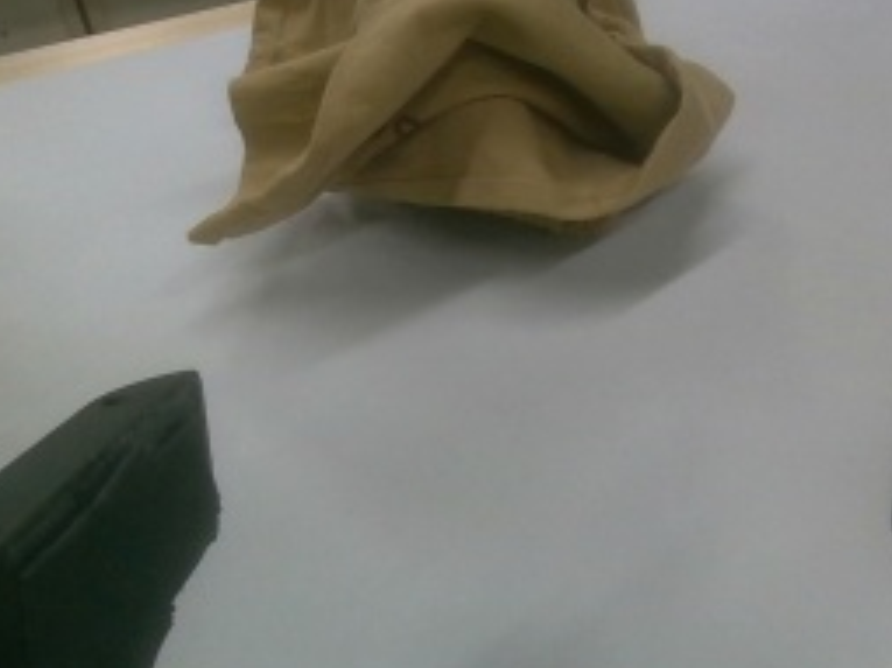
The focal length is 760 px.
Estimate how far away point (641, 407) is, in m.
0.195
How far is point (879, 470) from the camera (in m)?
0.179
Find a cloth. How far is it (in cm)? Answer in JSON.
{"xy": [473, 82], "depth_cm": 20.7}
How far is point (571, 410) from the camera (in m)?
0.194
